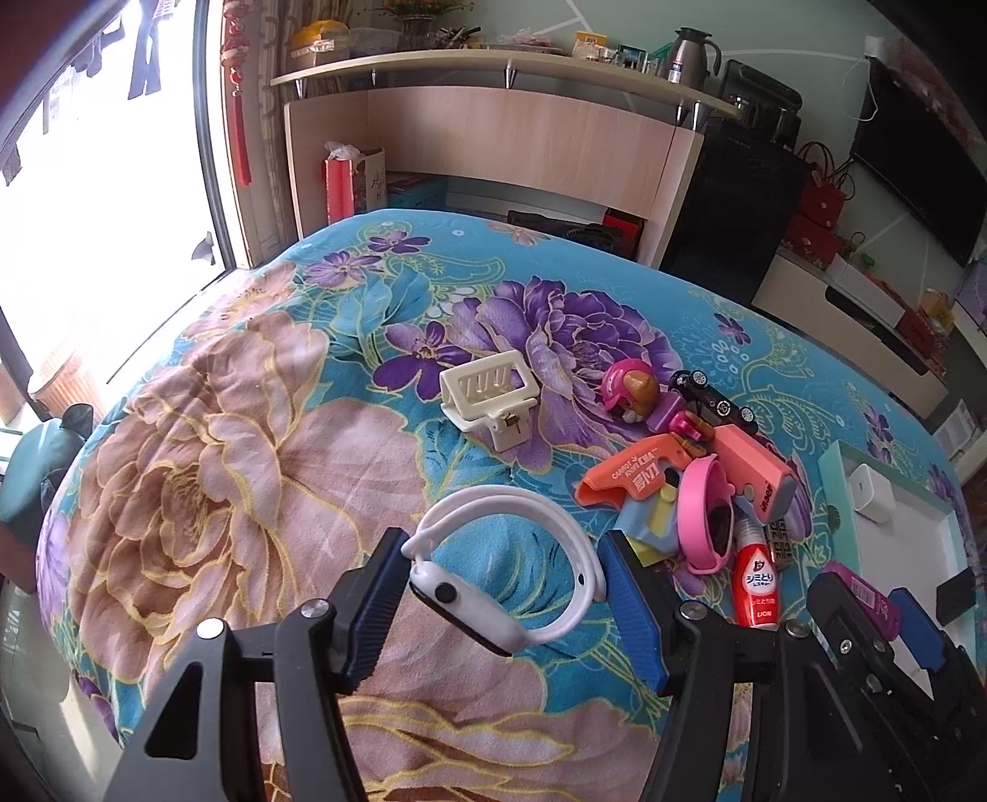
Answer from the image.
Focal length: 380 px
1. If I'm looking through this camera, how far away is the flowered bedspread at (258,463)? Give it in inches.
7.2
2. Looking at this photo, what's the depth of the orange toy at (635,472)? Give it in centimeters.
19.2
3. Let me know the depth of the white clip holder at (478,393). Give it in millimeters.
209
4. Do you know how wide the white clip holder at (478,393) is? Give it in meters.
0.057
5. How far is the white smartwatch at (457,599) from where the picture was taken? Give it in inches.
3.6
